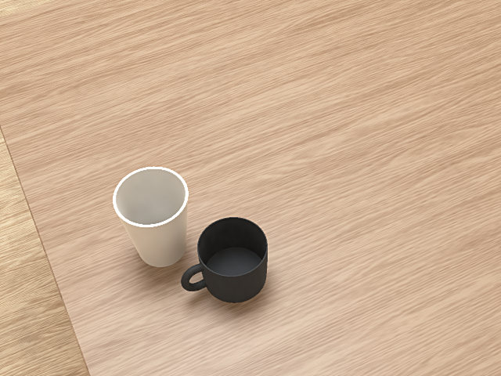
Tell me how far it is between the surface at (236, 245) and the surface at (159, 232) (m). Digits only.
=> 0.12
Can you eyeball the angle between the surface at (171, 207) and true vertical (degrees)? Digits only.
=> 7
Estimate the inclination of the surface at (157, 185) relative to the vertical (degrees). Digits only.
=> 7
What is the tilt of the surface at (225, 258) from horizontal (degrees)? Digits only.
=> 0
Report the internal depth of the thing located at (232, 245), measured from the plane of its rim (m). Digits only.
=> 0.06
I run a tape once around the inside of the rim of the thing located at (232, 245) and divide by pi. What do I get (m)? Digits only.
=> 0.08
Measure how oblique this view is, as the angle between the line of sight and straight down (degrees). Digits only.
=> 37
